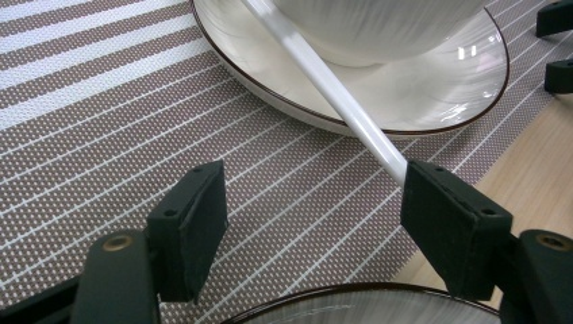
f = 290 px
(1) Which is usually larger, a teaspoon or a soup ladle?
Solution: A soup ladle is usually larger than a teaspoon.
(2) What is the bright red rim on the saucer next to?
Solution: The saucer's rim is dark brown, not red.
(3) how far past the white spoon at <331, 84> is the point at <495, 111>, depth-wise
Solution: 3.2 inches
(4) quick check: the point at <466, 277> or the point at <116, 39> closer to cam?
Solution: The point at <466, 277>
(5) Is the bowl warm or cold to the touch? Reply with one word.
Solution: Unknown
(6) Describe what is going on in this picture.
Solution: Black gripper fingers reach over a table covered with a striped woven mat. A long white utensil handle runs diagonally from the dishes at the top to the finger on the right. Part of another dish shows at the bottom, and some bare light wood is visible on the right.
